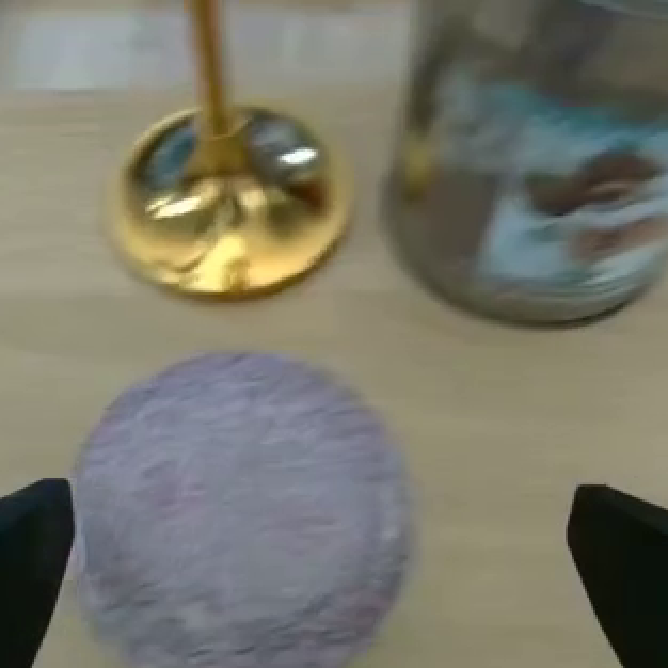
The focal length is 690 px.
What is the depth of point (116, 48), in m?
0.433
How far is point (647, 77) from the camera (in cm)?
10.7
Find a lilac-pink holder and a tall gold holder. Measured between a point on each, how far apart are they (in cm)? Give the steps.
Lilac-pink holder: at (237, 523), depth ≈ 11.6 cm
Tall gold holder: at (225, 193), depth ≈ 17.9 cm
Offset across the image ≈ 7.4 cm
Depth offset = 17.9 - 11.6 = 6.3 cm
Straight-line distance = √(offset across the image² + depth offset²) = √(7.4² + 6.3²) = 9.7 cm
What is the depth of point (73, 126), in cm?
21.1
